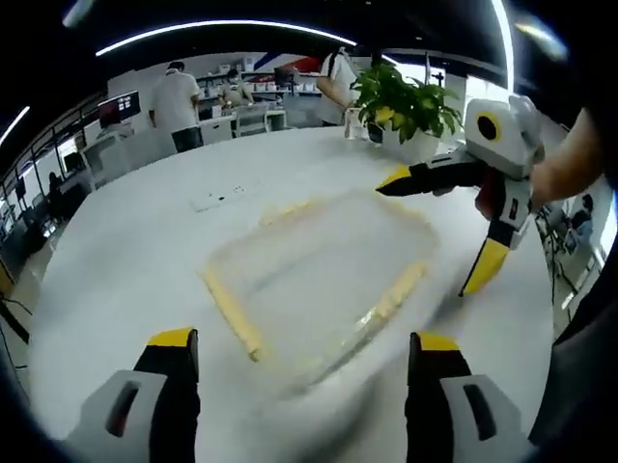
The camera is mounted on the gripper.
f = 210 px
Operator: Work out how far the potted plant at (406, 111) is from the camera's viewpoint.
Robot: Depth: 44.6 centimetres.
Operator: Work out how far the spot at pixel (406, 354) is from the camera's viewpoint.
Robot: Depth: 13.8 centimetres.
Operator: Work out how far the spot at pixel (273, 273) is from the camera's viewpoint.
Robot: Depth: 21.0 centimetres.
Operator: Work out how far the spot at pixel (459, 198) is from the camera's viewpoint.
Robot: Depth: 39.3 centimetres.
Operator: Work out how far the spot at pixel (374, 182) is from the camera's viewpoint.
Robot: Depth: 41.3 centimetres.
Operator: Work out how far the spot at pixel (253, 156) is from the camera's viewpoint.
Robot: Depth: 55.1 centimetres.
Operator: Tell me if the spot at pixel (252, 400) is farther away than the spot at pixel (416, 260).
Robot: No
